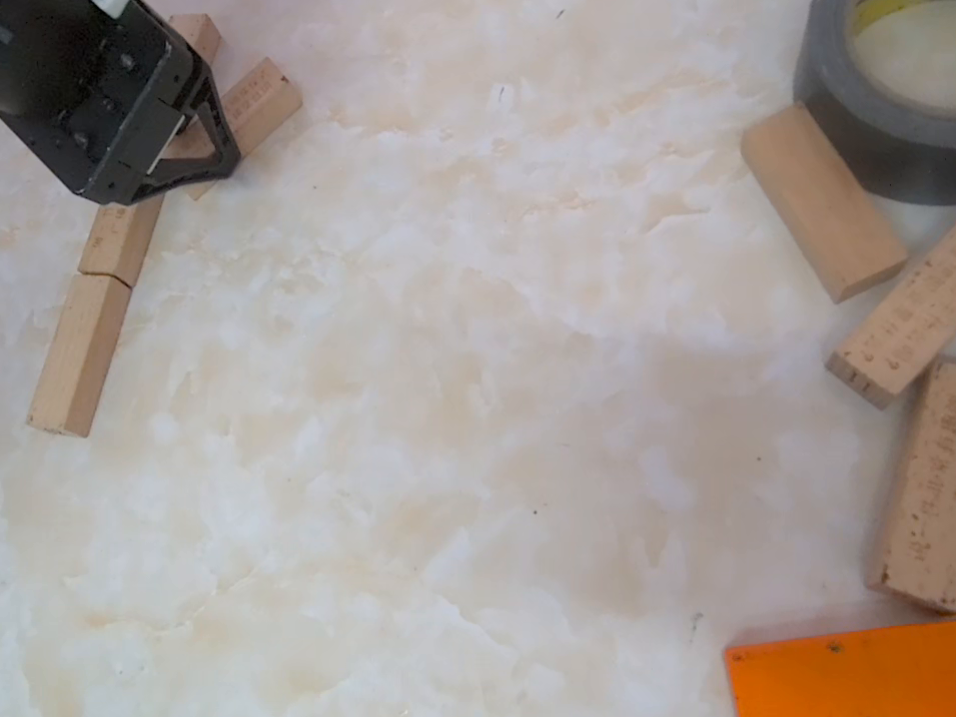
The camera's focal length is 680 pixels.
Prompt: With y measured upward from the image's bottom edge, which of the orange block located at (x=931, y=677) or the plain block located at (x=838, y=226) comes first when sorting by y descending?
Response: The plain block.

Prompt: If I add a logo on one half, which half makes it overlap the orange block located at (x=931, y=677), left or right?
Response: Right.

Prompt: If this photo were placed immediately to the right of another photo, would the plain block located at (x=838, y=226) be closer to the join than to this photo's outer edge?
Response: No.

